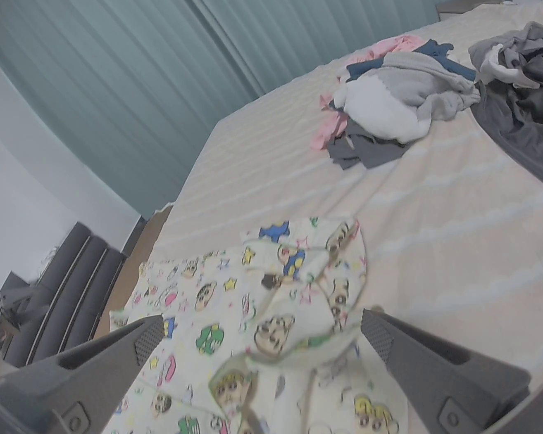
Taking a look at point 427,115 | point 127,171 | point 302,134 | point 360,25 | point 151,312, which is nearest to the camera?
point 427,115

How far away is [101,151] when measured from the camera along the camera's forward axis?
1.443 meters

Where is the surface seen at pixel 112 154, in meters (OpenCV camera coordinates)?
(-1.338, -0.523, 1.485)

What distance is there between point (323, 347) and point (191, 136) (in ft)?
5.264

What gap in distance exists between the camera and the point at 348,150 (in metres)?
0.357

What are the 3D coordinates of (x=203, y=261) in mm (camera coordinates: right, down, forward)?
(-129, 86, 396)

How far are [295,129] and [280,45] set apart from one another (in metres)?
0.892

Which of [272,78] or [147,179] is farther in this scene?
[147,179]

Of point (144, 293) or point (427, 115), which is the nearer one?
point (427, 115)

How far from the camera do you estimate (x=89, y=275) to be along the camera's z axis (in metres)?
1.320

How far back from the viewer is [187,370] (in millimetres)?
248

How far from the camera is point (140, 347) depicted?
0.222ft

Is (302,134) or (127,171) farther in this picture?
(127,171)

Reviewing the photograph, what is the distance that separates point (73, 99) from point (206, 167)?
1.501m

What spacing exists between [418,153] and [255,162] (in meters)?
0.382

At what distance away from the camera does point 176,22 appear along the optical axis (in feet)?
2.942

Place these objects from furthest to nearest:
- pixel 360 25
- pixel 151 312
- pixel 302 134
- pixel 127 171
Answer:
pixel 127 171
pixel 360 25
pixel 302 134
pixel 151 312

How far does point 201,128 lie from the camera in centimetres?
143.1

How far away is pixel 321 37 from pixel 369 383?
58.25 inches

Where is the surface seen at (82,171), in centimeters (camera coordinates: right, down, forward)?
(-168.5, -40.1, 146.4)

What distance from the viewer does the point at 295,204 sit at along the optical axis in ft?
1.208

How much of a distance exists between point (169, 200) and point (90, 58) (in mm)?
1372

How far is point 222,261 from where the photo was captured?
0.370 m
